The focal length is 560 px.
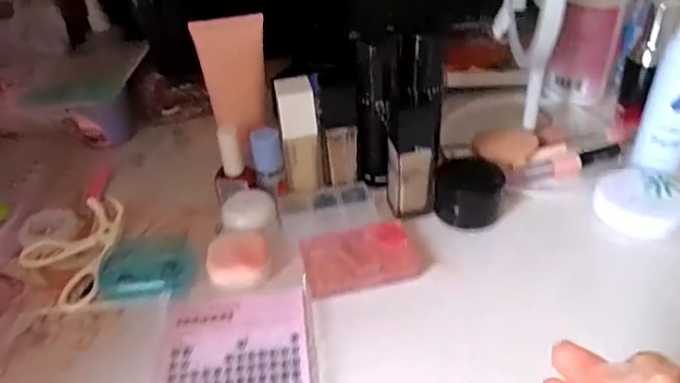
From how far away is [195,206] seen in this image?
0.505 metres

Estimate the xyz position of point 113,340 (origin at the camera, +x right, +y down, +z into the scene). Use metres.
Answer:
(-0.160, 0.105, 0.392)

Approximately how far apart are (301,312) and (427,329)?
0.091 meters

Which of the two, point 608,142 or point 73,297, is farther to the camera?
point 608,142

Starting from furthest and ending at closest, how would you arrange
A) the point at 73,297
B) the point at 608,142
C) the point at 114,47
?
the point at 114,47 > the point at 608,142 > the point at 73,297

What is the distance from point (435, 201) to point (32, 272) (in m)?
0.341

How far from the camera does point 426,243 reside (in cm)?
45.3

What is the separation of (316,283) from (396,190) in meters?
0.108

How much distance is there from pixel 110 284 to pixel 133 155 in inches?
8.06

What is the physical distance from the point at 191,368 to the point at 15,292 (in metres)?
0.174

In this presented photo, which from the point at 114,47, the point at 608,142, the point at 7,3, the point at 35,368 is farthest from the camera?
the point at 114,47

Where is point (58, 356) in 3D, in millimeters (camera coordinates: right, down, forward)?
(-195, 114, 386)

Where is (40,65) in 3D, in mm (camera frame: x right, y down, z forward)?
(-321, -136, 597)

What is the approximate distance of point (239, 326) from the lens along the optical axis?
1.309 feet

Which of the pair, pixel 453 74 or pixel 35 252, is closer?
pixel 35 252

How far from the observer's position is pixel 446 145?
0.550 meters

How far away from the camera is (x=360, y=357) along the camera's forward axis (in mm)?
374

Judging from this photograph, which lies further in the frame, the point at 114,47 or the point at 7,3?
the point at 114,47

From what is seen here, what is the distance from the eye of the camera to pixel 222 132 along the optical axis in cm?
47.7

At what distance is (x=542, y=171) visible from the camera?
1.673ft

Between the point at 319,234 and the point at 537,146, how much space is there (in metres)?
0.229

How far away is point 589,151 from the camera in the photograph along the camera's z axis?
521mm

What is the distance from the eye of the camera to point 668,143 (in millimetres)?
491
